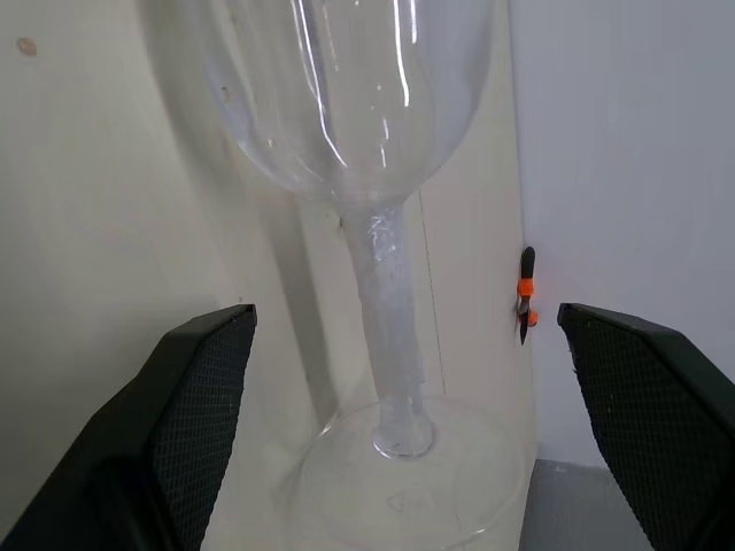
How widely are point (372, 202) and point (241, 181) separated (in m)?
0.037

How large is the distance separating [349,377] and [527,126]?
18.95 inches

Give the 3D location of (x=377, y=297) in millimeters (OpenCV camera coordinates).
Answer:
(4, 6, 125)

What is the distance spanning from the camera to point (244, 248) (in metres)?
0.126

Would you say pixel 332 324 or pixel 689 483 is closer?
pixel 689 483

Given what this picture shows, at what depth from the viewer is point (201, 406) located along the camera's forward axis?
0.070 meters

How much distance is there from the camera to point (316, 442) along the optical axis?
16.1 centimetres

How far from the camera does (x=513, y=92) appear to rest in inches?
20.99

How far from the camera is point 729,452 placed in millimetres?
57

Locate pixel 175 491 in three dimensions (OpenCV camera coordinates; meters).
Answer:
(-0.025, 0.029, 0.061)

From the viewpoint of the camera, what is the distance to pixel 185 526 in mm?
64

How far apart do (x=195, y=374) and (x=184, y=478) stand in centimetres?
1.4

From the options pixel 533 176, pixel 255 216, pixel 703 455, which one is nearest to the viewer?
pixel 703 455

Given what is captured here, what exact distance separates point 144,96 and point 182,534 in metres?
0.086

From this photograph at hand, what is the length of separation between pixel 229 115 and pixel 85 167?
0.035m

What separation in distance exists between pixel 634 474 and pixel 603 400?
14 mm

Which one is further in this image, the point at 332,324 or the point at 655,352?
the point at 332,324

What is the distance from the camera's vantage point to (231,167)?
0.120 metres

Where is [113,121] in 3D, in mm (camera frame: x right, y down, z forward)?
(-51, -32, 92)

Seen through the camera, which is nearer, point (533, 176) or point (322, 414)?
point (322, 414)

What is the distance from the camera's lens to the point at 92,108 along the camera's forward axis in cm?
8.8

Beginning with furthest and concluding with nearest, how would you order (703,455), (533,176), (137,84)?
(533,176), (137,84), (703,455)

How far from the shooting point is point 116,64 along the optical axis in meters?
0.092
